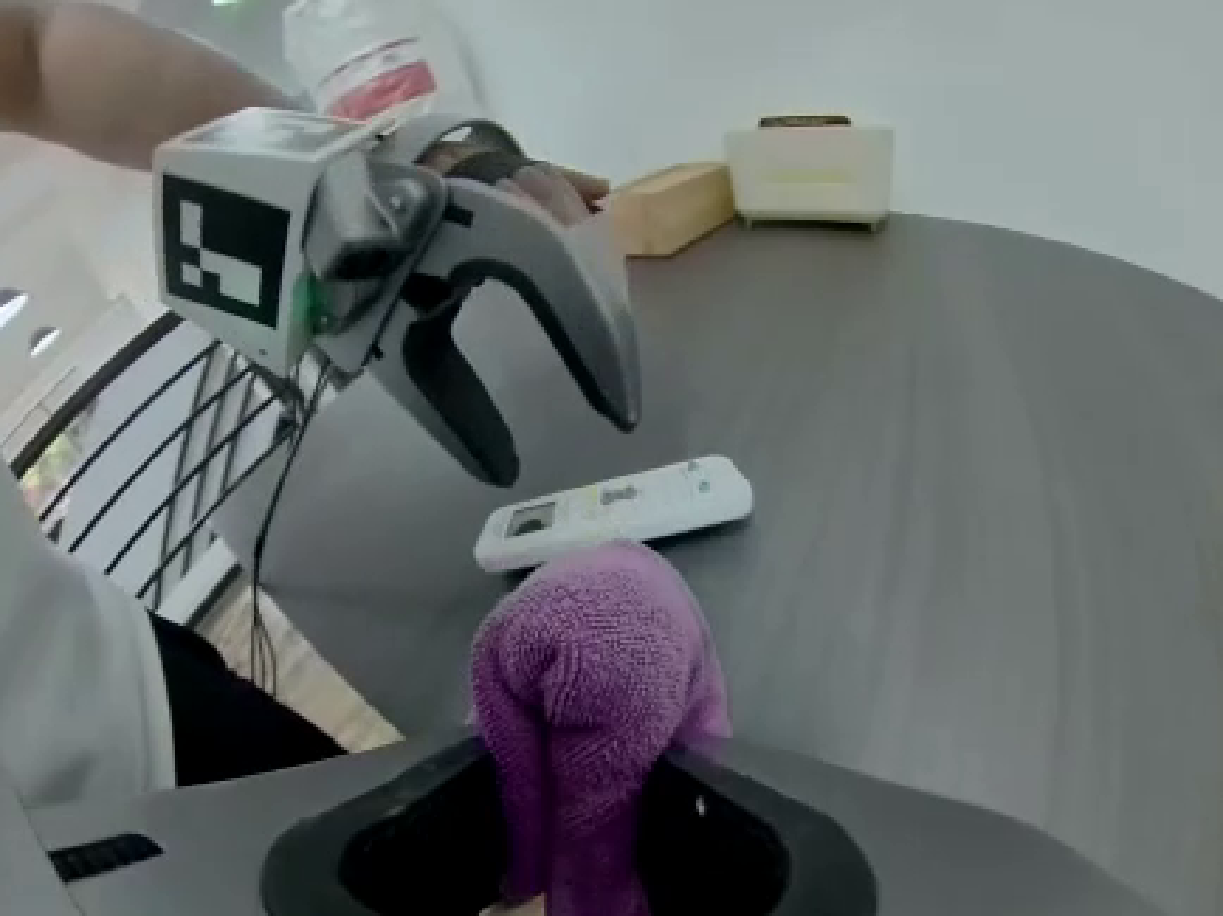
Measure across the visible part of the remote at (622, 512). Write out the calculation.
True span: about 13.9 cm
Edges: (474, 547), (751, 482)
Apparent span = sqrt((751 - 474)^2 + (547 - 482)^2) = 285 px
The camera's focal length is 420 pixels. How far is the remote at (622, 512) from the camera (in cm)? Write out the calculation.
Distance = focal length * true span / apparent span = 420 * 13.9 / 285 = 20.5 cm
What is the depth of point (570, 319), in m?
0.14
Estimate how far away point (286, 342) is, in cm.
13.8
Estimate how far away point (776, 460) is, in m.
0.22
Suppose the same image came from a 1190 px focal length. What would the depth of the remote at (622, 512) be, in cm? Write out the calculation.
Distance = focal length * true span / apparent span = 1190 * 13.9 / 285 = 58.0 cm
